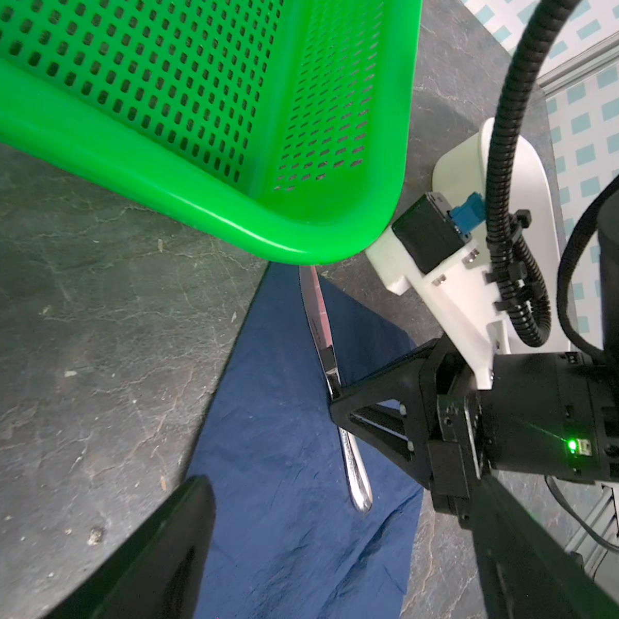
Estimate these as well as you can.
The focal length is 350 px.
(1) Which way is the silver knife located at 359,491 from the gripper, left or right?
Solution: Right, judging by the image.
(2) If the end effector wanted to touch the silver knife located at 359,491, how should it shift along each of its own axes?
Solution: The gripper should go 1.6 cm right, 13.8 cm down and 10.3 cm forward.
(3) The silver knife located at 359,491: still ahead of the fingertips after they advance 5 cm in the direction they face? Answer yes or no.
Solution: yes
